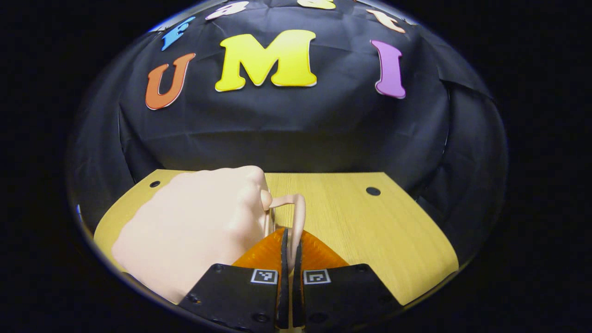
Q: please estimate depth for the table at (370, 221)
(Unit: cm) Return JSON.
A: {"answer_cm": 29.2}
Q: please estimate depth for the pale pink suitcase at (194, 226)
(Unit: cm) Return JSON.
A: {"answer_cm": 10.2}
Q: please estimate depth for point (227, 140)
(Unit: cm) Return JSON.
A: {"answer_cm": 39.8}
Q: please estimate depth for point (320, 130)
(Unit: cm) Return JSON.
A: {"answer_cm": 39.9}
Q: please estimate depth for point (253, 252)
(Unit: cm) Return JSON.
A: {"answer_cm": 9.2}
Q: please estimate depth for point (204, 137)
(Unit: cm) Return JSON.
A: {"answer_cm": 38.5}
